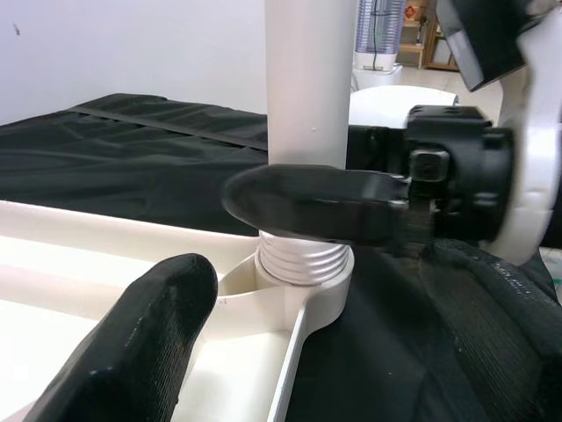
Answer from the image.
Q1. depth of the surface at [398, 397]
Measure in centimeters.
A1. Somewhere near 17.4 cm.

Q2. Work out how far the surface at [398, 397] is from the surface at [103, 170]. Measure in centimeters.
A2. approx 34.3 cm

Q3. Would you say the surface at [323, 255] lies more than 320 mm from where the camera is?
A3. no

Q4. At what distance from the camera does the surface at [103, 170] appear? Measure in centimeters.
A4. 37.1 cm from the camera.

